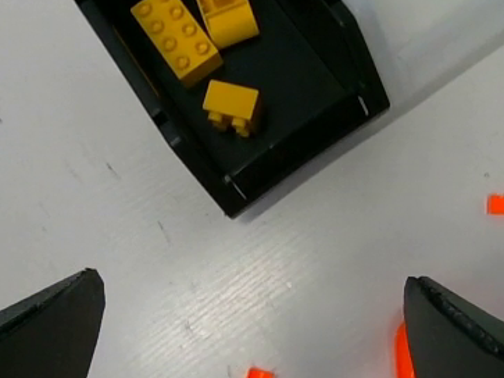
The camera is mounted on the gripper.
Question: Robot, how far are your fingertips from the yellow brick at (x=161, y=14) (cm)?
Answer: about 27.3cm

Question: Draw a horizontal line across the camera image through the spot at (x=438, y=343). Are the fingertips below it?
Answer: no

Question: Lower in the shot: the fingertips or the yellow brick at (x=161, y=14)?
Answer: the fingertips

